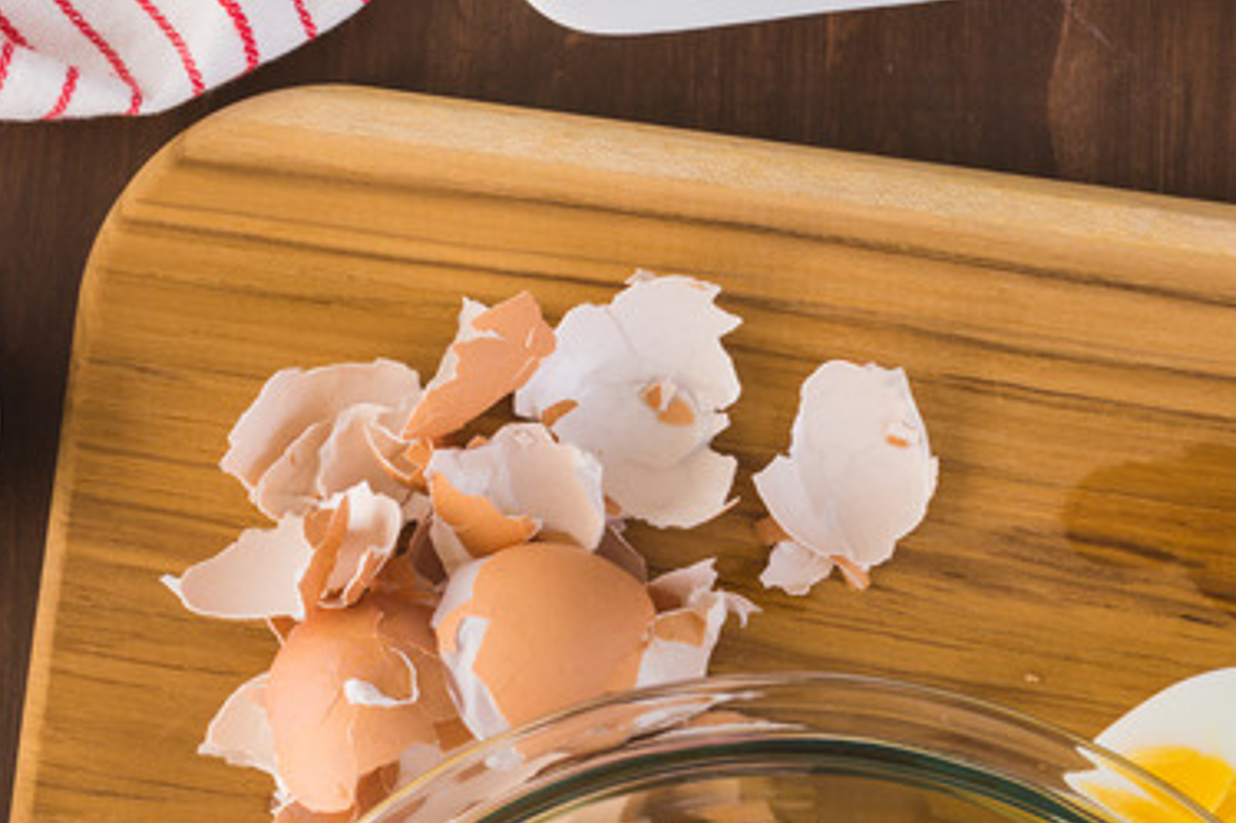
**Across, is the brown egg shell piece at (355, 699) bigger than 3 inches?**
no

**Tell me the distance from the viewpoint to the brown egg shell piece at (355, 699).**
374 millimeters

